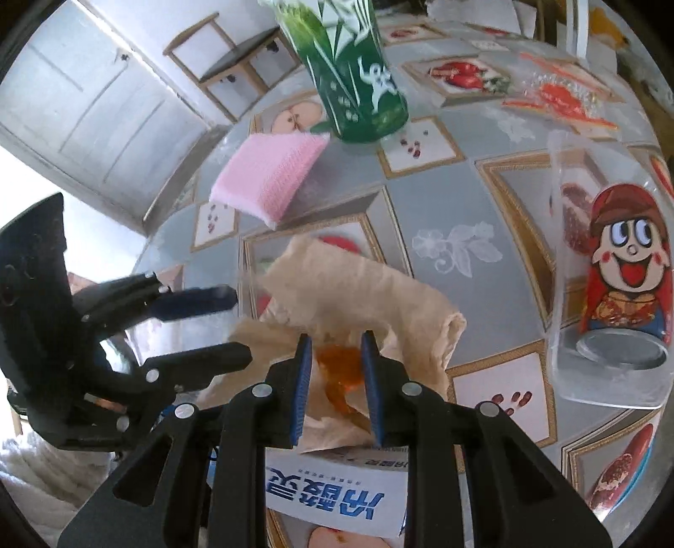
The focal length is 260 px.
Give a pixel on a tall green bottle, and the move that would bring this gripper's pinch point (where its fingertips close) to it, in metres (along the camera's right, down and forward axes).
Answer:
(358, 80), offset (0.015, -0.170, 0.008)

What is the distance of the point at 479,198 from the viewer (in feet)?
0.509

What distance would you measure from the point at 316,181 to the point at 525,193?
0.555 ft

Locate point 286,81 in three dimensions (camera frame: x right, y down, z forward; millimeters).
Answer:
(-75, -306, 313)

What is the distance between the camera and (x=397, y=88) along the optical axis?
15.3 centimetres

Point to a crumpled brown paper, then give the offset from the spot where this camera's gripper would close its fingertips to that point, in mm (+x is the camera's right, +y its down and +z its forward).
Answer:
(362,291), offset (16, -29, 24)

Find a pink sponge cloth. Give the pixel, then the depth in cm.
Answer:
[274, 177], 19.0 cm

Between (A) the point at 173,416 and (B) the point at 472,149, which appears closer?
(A) the point at 173,416

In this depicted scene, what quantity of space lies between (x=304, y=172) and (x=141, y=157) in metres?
1.707

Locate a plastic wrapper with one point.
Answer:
(556,93)

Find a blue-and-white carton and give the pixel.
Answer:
(329, 498)

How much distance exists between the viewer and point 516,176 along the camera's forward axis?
14.8 cm

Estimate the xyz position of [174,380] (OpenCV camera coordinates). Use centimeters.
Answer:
(-7.1, 4.5, 9.3)

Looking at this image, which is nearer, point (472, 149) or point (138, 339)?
point (472, 149)

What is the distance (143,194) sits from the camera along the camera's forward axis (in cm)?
132.1

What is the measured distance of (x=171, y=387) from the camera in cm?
9.0

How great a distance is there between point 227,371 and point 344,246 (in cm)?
11.3

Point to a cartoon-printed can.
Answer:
(624, 270)

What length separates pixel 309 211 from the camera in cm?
20.3

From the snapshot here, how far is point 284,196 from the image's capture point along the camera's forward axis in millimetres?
191

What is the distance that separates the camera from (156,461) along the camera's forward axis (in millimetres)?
46

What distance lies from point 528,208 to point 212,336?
26.4cm

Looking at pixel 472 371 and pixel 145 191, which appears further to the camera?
pixel 145 191
